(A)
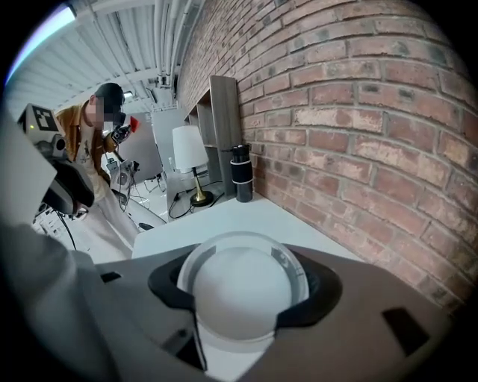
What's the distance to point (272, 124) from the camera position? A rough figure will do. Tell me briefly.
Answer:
About 37 cm.
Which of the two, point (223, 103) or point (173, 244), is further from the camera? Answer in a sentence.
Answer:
Point (223, 103) sits farther back.
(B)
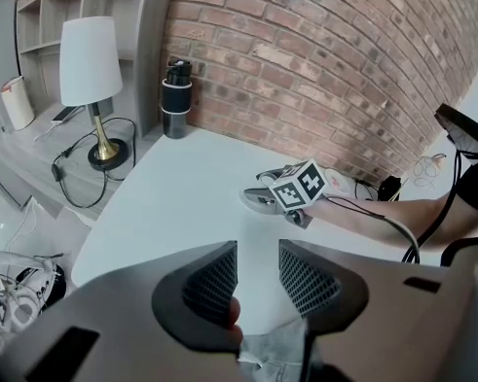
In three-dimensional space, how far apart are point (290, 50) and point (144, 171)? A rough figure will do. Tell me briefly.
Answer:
Close to 57 cm.
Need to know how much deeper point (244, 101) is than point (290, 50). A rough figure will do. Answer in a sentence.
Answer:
It's 16 cm deeper.
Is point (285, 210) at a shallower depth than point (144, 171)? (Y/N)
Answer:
Y
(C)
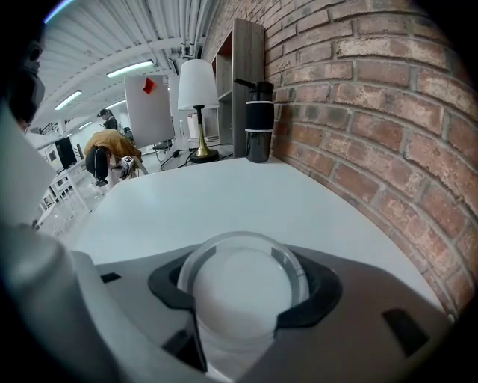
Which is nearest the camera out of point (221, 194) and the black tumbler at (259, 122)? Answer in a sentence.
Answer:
Point (221, 194) sits closer.
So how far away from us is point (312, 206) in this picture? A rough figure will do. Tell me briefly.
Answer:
Around 20 cm.
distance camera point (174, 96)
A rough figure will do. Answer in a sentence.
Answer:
The camera is 106 cm from point (174, 96).
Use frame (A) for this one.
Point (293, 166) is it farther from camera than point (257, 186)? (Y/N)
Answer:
N
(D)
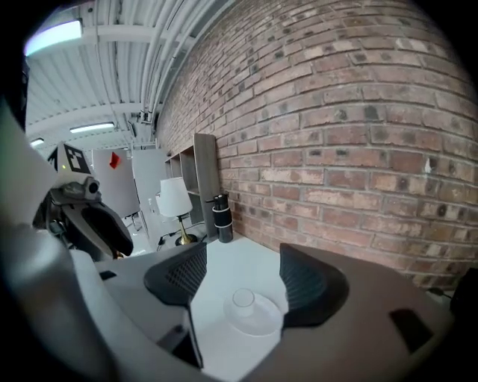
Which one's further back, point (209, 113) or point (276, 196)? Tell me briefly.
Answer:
Probably point (209, 113).
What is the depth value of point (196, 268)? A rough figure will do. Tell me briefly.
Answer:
Looks like 7 cm.
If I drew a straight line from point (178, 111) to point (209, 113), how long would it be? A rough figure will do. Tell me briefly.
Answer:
Straight line: 77 cm.
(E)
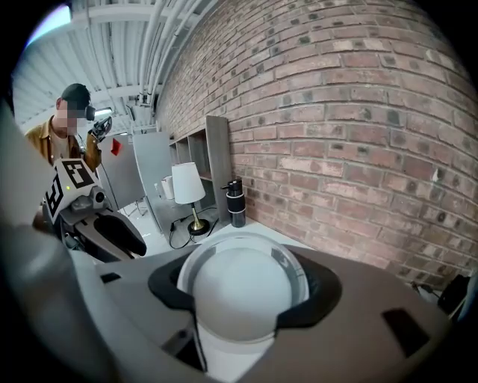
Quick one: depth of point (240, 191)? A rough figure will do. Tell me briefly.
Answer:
About 54 cm.
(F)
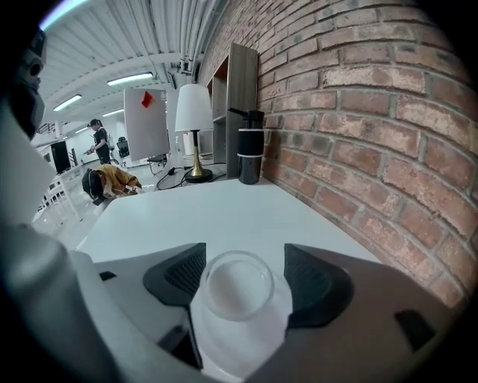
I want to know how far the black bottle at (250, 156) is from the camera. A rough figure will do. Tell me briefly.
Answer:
Roughly 36 cm.
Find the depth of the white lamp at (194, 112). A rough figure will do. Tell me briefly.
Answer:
Estimated at 34 cm.
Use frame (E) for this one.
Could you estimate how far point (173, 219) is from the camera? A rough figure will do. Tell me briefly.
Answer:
About 72 cm from the camera.
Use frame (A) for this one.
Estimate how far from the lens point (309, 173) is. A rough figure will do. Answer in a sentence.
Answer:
It's 31 cm away.
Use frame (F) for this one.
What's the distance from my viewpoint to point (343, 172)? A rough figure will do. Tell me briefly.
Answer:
About 20 cm.
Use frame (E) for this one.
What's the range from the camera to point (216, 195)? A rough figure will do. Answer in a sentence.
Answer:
The camera is 63 cm from point (216, 195).
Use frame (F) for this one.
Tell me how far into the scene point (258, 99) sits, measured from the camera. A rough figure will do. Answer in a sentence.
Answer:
I'd say 41 cm.
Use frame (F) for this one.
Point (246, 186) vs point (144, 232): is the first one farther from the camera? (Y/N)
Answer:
Y
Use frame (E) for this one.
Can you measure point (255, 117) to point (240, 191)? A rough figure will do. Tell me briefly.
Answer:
Straight line: 35 cm.
